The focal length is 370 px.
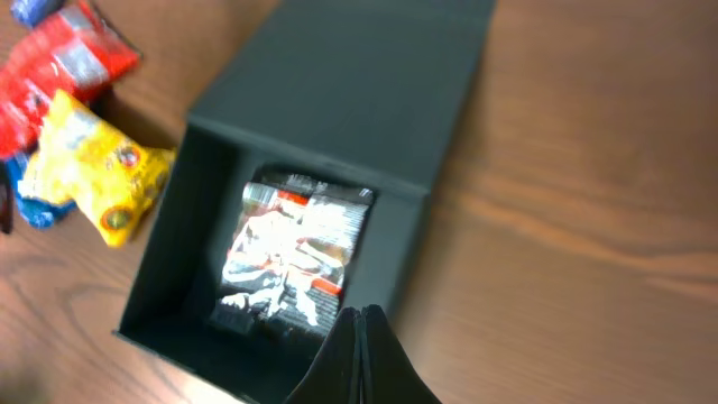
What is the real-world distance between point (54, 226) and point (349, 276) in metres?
0.348

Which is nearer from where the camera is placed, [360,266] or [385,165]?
[385,165]

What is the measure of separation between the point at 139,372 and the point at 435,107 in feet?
1.264

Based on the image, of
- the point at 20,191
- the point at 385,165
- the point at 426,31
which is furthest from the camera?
the point at 20,191

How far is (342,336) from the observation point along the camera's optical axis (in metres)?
0.075

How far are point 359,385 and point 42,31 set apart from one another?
508mm

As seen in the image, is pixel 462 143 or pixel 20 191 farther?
pixel 20 191

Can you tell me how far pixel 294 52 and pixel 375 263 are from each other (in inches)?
7.83

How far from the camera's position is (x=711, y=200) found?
27.0cm

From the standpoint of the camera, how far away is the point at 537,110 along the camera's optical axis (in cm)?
30.4

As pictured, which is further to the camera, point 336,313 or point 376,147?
point 336,313

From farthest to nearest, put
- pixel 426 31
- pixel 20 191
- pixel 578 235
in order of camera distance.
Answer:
pixel 20 191, pixel 426 31, pixel 578 235

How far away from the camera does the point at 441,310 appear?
307mm

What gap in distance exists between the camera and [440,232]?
0.313m

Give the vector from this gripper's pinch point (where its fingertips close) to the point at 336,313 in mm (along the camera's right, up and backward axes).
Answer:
(-17, -65, -226)

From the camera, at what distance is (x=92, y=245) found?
0.394 m

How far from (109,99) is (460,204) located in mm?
397

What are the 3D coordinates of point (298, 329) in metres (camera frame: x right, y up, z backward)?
(-0.051, -0.116, -0.327)

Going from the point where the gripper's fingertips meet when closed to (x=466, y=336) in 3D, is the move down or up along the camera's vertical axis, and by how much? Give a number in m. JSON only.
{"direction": "down", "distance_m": 0.078}

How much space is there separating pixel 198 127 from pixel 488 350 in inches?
11.61

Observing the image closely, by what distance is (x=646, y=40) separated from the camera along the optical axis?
11.40 inches

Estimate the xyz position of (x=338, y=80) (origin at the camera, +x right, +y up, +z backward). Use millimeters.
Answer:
(-14, 99, -301)

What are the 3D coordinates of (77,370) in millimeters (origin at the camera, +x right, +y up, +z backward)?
(-297, -182, -385)

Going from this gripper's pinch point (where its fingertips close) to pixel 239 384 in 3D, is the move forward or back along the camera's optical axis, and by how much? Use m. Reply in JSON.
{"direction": "forward", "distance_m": 0.177}

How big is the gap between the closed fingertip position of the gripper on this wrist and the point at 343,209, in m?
0.224

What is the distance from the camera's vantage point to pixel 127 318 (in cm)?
28.9

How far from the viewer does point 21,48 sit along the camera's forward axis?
0.380 metres
